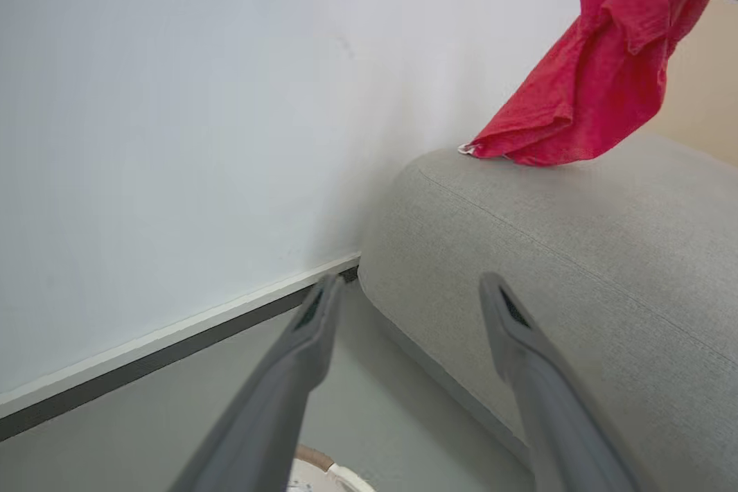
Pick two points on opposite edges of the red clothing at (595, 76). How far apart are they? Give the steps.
Physical size ≈ 14.0 cm
Endpoints: (554, 46), (650, 117)
Size in pixels = √((650 − 554)² + (117 − 46)²) = 119 px
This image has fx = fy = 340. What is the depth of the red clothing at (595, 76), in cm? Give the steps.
Depth = focal length × physical size ÷ size in pixels = 340 × 14.0 ÷ 119 = 40.0 cm
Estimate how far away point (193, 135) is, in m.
0.36
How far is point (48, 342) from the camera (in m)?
0.36
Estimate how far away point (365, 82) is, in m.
0.49
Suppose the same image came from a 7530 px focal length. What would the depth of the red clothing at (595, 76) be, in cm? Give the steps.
Depth = focal length × physical size ÷ size in pixels = 7530 × 14.0 ÷ 119 = 885.9 cm
